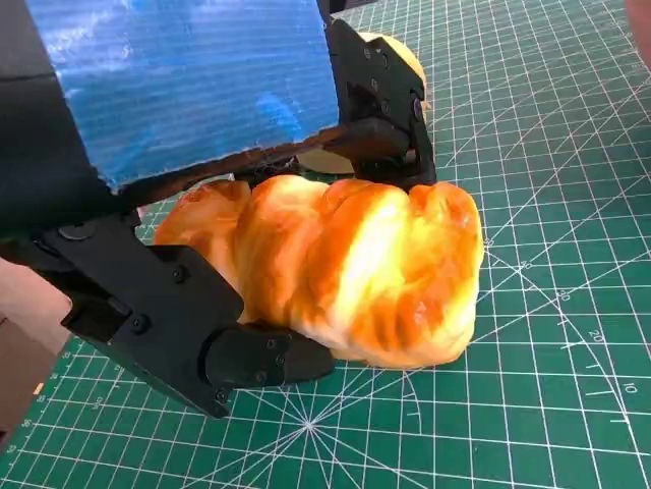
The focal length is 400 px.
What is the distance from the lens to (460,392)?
120mm

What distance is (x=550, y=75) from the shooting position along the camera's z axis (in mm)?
205

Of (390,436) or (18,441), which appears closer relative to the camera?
(390,436)

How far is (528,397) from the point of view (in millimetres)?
114

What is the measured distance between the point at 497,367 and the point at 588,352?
0.026 metres

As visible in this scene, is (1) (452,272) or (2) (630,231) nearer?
(1) (452,272)

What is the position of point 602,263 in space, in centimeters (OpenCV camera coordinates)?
(9.3, 0.5, 13.2)

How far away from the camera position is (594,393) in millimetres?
109

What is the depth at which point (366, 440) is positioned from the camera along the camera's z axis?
120mm

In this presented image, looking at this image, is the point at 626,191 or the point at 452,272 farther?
the point at 626,191

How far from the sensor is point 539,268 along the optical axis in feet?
0.453

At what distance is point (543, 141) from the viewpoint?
17.7 cm

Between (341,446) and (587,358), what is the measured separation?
7.7 centimetres

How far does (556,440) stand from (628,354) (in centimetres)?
3.3

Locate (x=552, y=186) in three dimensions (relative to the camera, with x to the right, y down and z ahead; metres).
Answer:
(0.092, -0.024, 0.159)

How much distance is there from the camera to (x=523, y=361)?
0.120m

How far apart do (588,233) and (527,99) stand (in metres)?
0.091
